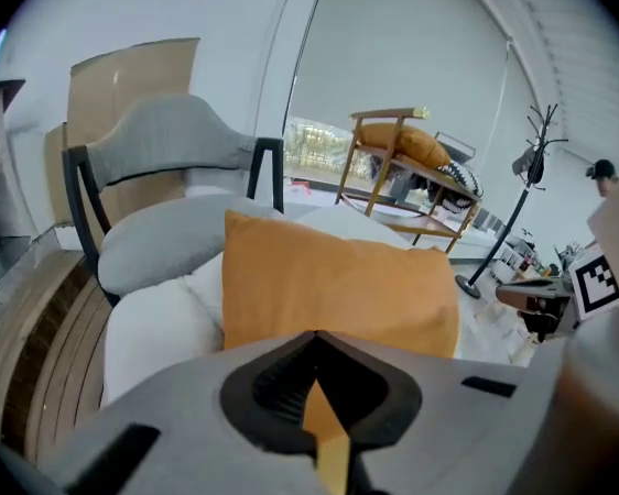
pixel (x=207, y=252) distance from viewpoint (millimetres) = 255
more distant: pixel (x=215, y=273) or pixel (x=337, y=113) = pixel (x=337, y=113)
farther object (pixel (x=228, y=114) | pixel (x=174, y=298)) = pixel (x=228, y=114)
